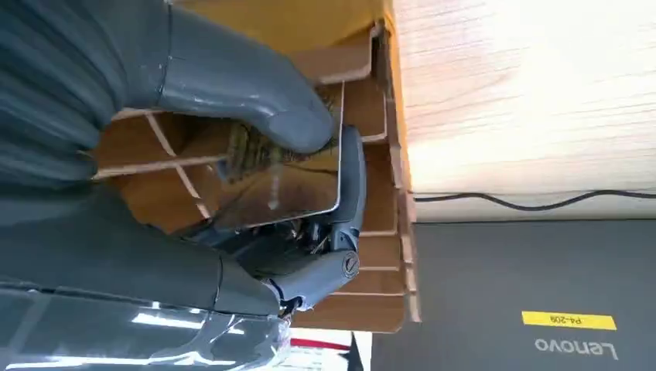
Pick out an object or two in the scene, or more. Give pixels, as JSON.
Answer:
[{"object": "single glossy card", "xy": [282, 182]}]

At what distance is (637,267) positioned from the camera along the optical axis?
31.6cm

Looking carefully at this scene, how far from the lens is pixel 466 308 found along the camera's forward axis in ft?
1.099

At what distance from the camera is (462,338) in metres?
0.319

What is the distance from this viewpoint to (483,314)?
0.327 metres

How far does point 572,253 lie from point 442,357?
17.2 cm

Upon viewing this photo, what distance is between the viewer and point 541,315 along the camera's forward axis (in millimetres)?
313

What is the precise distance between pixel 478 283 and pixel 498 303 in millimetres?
26

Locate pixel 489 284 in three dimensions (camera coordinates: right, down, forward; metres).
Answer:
(0.166, 0.099, 0.344)

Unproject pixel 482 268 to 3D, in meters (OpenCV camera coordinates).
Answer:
(0.164, 0.086, 0.355)

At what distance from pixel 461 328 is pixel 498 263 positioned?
0.082 meters

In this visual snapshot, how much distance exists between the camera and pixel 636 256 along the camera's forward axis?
1.057ft

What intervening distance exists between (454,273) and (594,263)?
5.22 inches

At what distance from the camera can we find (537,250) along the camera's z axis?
1.153 ft

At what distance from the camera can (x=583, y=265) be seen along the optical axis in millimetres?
330
